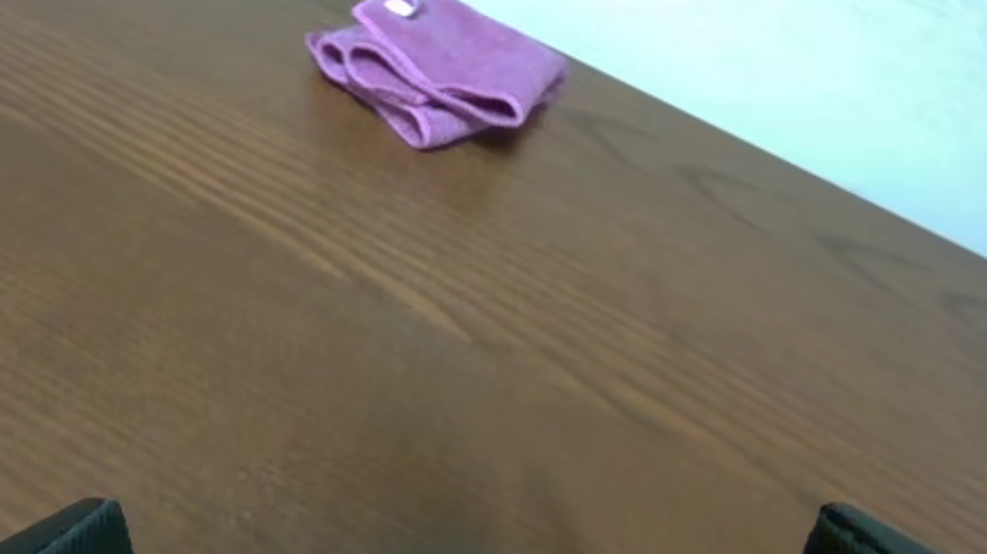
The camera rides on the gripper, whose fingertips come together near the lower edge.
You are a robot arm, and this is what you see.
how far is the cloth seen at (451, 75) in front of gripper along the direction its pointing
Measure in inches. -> 14.4 inches
